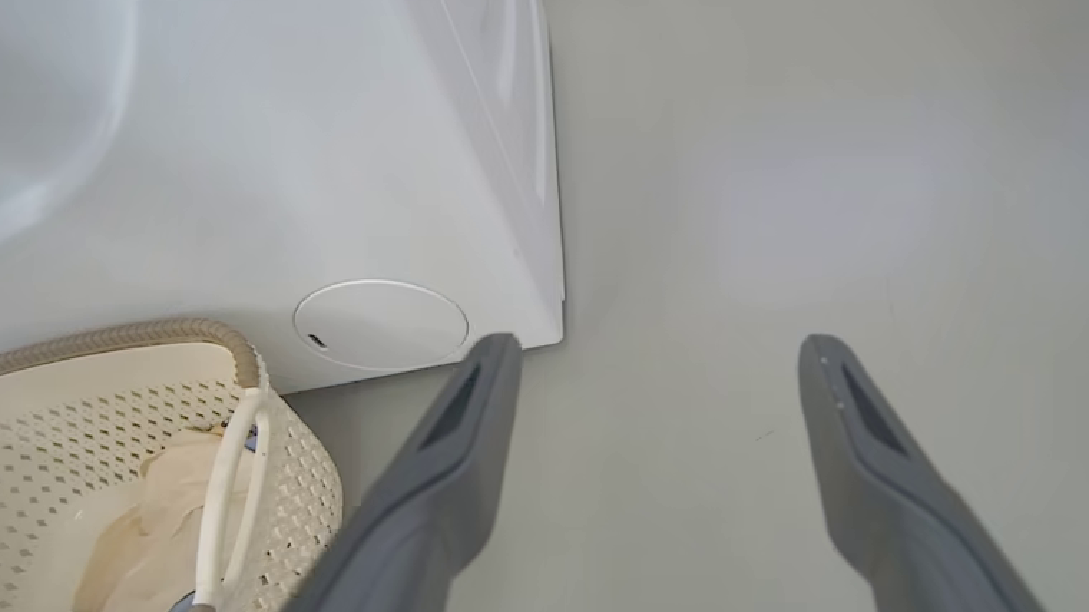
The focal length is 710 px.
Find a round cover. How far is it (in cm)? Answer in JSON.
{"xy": [380, 324], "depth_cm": 44.3}
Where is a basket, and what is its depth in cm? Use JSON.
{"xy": [5, 443], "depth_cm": 45.0}
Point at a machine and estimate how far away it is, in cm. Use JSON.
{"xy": [222, 86], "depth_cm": 29.7}
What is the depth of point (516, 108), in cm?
46.0
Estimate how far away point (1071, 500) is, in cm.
38.9
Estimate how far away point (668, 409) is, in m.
0.467
